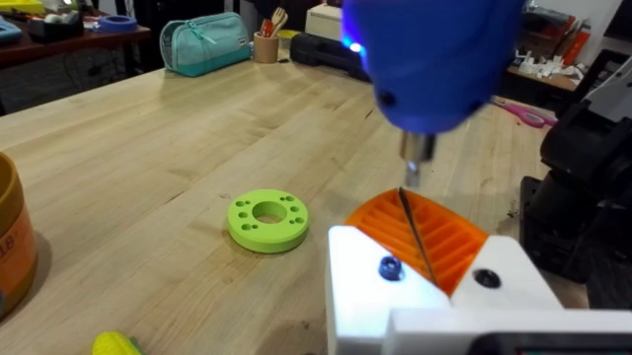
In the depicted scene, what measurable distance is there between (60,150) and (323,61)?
0.586 meters

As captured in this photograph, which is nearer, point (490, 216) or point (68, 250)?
point (68, 250)

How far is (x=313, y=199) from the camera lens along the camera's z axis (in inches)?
17.83

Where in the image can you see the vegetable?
(118, 344)

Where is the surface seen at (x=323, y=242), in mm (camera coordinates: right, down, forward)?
(11, 67, 394)

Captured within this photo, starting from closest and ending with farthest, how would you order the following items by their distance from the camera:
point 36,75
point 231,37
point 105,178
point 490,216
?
point 105,178 < point 490,216 < point 231,37 < point 36,75

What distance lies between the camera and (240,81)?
28.80 inches

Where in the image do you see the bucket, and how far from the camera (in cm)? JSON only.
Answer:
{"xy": [15, 246], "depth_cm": 26.8}

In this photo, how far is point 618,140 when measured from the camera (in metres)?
0.342

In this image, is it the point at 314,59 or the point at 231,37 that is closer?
the point at 231,37

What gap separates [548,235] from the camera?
1.418ft

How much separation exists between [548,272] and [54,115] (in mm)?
684

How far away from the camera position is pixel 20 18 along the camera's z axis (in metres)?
1.098

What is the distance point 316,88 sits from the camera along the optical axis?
2.489ft

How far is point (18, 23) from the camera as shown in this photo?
1.076 m

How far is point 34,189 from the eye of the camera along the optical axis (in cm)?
39.9

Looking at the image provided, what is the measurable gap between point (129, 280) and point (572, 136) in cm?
46.1

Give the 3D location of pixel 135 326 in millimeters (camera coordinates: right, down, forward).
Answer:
(-142, 117, 289)

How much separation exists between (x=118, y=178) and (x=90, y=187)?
0.030m
